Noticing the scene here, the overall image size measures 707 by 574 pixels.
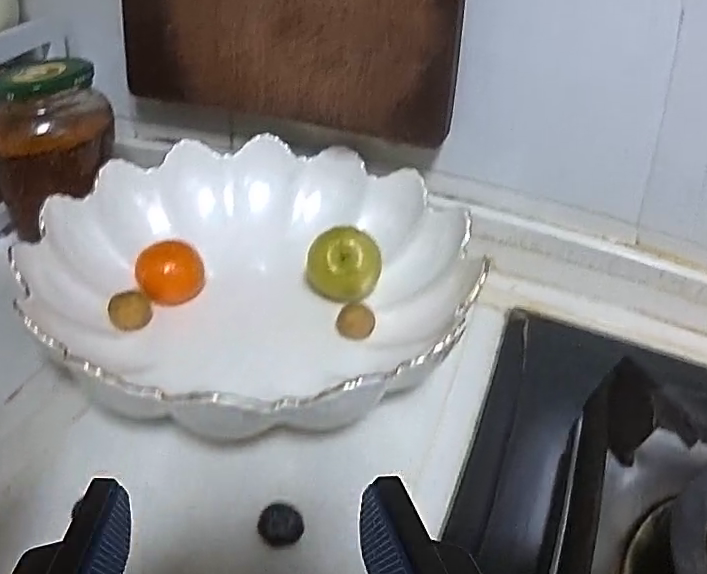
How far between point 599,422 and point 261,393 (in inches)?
7.15

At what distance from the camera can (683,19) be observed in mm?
337

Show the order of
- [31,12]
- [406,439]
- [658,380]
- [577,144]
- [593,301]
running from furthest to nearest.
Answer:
[31,12] > [593,301] > [577,144] > [406,439] > [658,380]

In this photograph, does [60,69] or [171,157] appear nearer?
[60,69]

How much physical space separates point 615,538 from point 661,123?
0.271 metres

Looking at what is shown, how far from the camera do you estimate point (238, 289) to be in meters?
0.412

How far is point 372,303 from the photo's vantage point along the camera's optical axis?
40.6 cm

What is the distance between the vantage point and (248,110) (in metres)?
0.452

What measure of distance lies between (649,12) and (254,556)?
397 millimetres

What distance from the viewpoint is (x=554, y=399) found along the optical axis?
13.97 inches

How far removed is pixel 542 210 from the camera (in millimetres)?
449

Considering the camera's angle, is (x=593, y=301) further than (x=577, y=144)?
Yes

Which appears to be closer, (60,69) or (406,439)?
(406,439)

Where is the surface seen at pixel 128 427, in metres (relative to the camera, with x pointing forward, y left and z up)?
(0.315, 0.122, -0.077)

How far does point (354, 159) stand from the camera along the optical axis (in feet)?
1.523

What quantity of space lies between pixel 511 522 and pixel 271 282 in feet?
0.748

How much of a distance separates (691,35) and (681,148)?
0.080 meters

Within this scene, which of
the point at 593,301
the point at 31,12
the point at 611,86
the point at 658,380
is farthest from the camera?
the point at 31,12

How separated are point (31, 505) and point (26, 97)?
271 mm

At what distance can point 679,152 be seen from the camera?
1.265ft

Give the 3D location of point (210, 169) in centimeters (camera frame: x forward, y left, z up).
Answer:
(46.0, 10.8, 9.1)

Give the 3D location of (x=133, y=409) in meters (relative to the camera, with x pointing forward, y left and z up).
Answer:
(0.280, 0.105, -0.059)

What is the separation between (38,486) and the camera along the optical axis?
274 mm
